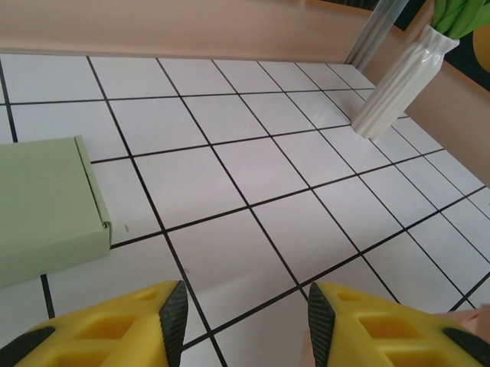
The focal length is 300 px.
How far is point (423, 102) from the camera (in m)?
0.675
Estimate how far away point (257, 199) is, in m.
0.351
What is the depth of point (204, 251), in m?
0.287
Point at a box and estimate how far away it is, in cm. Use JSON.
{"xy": [55, 222], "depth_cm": 21.6}
